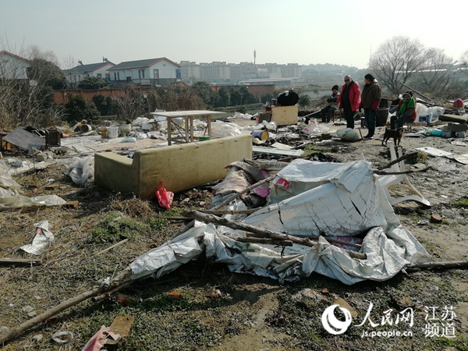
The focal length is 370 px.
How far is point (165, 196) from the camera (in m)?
4.229
